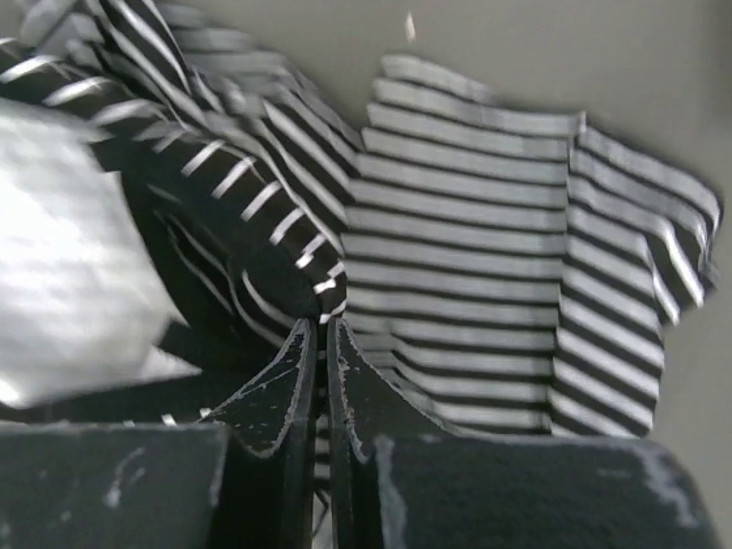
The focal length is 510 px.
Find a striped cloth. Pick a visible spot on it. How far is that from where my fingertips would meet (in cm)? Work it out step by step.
Where the fingertips would meet: at (324, 330), depth ≈ 14.9 cm
Striped cloth: at (527, 250), depth ≈ 20.4 cm
Forward = object depth − fingertip depth = 20.4 − 14.9 = 5.5 cm
Right of the fingertips ≈ 7.9 cm
Down from the fingertips ≈ -2.4 cm
Distance = √(forward² + right² + down²) = √(5.5² + 7.9² + (-2.4)²) = 9.9 cm
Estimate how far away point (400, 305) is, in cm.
20.0
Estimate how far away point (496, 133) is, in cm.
21.1
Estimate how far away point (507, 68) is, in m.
0.21
